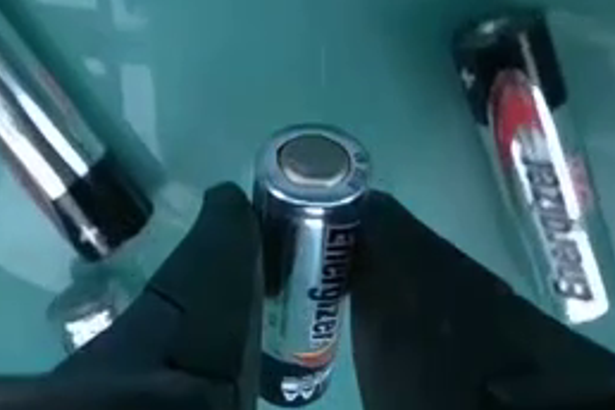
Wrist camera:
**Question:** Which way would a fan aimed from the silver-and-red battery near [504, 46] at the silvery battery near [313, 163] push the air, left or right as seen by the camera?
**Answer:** Left.

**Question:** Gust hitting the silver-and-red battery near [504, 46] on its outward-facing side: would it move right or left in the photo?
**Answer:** Left.

